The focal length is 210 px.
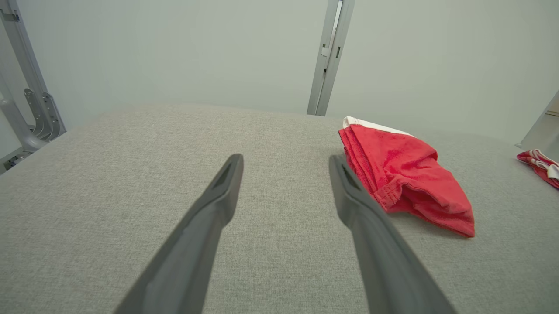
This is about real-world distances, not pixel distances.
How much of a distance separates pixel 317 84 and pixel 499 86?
28.24 inches

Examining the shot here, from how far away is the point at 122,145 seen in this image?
1.029 ft

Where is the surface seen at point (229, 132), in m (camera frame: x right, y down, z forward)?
(-0.089, -0.030, 0.374)

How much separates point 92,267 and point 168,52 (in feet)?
2.35

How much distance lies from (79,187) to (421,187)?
389mm

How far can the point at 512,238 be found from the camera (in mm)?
250

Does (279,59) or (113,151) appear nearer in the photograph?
(113,151)

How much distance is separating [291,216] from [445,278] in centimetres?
16.6

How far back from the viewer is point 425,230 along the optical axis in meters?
0.24

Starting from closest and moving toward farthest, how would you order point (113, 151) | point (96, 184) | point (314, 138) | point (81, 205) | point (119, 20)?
point (81, 205) < point (96, 184) < point (113, 151) < point (314, 138) < point (119, 20)

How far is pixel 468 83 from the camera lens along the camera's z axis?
30.71 inches

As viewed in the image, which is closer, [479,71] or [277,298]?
[277,298]

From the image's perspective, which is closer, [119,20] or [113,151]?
[113,151]

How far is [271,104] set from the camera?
2.654 ft

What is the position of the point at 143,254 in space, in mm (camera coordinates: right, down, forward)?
(-124, 97, 188)

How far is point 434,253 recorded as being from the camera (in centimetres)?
22.2

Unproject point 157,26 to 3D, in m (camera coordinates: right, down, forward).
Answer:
(-0.390, -0.394, 0.662)

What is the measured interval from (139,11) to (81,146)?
55.4 cm

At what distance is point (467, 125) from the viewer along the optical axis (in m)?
0.88

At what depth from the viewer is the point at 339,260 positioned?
20.7 centimetres

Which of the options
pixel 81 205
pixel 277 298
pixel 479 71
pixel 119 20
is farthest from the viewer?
pixel 479 71

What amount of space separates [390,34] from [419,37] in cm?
10.6

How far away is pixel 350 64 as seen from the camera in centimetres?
73.9
